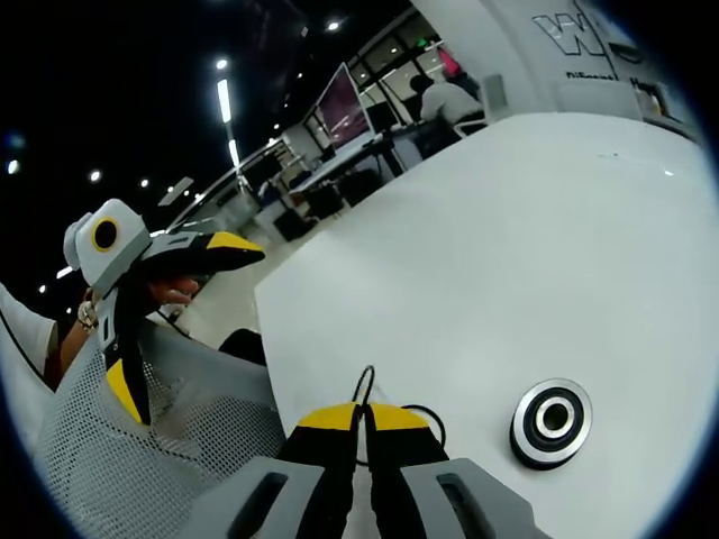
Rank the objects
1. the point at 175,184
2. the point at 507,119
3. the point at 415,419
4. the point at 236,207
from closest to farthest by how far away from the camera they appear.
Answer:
the point at 415,419 < the point at 507,119 < the point at 175,184 < the point at 236,207

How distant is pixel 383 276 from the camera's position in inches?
10.10

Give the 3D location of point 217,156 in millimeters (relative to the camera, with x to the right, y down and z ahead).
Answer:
(-2811, -2486, 3481)

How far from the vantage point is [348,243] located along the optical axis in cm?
37.4

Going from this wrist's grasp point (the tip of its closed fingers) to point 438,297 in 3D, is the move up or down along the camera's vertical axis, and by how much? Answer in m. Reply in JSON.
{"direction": "up", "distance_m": 0.052}

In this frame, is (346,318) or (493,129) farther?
(493,129)

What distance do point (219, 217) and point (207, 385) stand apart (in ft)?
17.22

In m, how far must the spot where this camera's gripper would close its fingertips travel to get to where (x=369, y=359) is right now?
0.06

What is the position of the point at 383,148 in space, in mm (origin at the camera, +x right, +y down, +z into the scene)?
(61, -399, 613)

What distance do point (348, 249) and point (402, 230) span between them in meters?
0.09

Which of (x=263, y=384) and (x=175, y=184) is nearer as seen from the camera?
(x=263, y=384)

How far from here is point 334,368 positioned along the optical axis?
19.0 cm

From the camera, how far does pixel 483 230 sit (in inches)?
8.89

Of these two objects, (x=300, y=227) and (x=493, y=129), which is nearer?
(x=493, y=129)

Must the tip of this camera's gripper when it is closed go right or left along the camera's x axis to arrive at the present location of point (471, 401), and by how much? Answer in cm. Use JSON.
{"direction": "right", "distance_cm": 5.9}

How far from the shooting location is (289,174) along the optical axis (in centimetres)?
374.8

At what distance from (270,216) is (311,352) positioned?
11.485 feet

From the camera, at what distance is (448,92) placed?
130.1cm

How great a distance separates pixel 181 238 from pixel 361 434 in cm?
20.8

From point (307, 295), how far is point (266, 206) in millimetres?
3460

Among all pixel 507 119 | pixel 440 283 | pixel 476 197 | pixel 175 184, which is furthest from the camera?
pixel 175 184

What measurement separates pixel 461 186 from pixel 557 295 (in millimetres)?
266

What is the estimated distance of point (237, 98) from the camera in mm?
2330

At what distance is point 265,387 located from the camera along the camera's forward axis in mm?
220

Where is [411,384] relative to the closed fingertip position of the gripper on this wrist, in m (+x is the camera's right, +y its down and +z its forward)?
(0.028, 0.004, 0.020)

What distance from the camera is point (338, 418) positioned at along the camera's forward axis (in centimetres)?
8.3

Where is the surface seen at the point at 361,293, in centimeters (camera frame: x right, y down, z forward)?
(-0.2, 0.9, 25.3)
